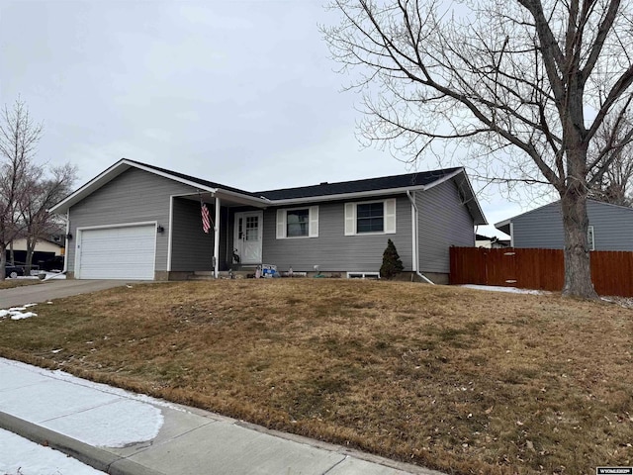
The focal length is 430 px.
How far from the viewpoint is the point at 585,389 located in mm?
4723

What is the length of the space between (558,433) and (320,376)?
2.66 metres

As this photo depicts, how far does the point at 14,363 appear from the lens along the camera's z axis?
6.90 m

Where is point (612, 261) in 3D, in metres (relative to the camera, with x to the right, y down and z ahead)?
(10.59, 0.87, 15.36)

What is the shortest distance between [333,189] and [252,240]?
394 cm

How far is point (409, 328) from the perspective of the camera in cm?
729

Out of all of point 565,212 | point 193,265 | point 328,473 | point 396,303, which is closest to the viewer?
point 328,473

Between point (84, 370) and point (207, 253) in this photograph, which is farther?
point (207, 253)

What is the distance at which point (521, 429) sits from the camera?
12.9 feet

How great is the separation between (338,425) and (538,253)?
14693 mm

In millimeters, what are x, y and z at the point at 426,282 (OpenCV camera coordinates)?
(3685, 1504, 14352)

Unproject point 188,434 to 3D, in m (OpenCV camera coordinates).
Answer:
(-1.22, 1.88, 4.09)

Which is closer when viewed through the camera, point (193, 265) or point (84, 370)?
point (84, 370)

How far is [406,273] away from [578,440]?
10731 mm

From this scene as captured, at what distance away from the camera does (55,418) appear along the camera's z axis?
14.8ft

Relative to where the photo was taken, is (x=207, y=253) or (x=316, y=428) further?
(x=207, y=253)

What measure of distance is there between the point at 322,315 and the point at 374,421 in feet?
13.8

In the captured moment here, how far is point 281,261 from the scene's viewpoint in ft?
55.2

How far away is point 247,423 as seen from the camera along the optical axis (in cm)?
440

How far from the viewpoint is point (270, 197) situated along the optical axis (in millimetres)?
18562

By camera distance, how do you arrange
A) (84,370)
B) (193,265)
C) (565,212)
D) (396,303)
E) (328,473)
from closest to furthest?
(328,473)
(84,370)
(396,303)
(565,212)
(193,265)

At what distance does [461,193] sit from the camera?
19594 mm

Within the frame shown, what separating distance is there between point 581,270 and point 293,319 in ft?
25.1
